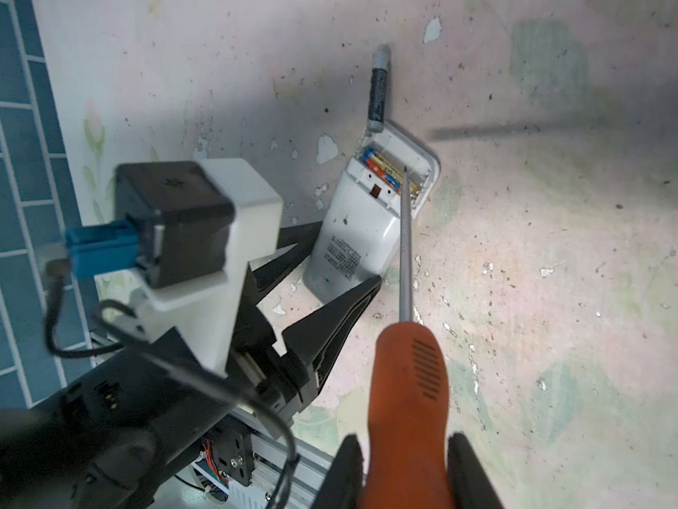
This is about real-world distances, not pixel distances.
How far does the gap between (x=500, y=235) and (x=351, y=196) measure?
0.314 ft

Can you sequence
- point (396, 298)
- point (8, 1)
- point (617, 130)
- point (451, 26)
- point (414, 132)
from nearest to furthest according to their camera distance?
point (617, 130) < point (451, 26) < point (414, 132) < point (396, 298) < point (8, 1)

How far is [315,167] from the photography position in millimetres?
263

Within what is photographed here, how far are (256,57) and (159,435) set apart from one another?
0.241 metres

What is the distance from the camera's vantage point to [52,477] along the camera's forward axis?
0.443ft

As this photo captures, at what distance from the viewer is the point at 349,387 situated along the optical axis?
0.288m

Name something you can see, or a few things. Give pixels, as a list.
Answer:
- screwdriver (406, 373)

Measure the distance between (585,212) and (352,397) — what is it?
21.4 cm

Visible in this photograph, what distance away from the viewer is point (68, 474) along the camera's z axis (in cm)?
14.6

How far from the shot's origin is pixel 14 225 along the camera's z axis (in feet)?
1.927

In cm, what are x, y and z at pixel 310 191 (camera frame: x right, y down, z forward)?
(-1.8, -4.4, 27.2)

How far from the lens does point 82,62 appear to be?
1.543 ft

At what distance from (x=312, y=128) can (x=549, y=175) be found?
16.4 cm

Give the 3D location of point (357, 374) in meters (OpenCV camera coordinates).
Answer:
(0.017, 0.089, 0.278)

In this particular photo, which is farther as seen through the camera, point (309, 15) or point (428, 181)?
point (309, 15)

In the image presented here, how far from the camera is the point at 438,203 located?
8.02 inches

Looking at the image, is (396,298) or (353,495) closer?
(353,495)

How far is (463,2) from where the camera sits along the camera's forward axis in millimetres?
172
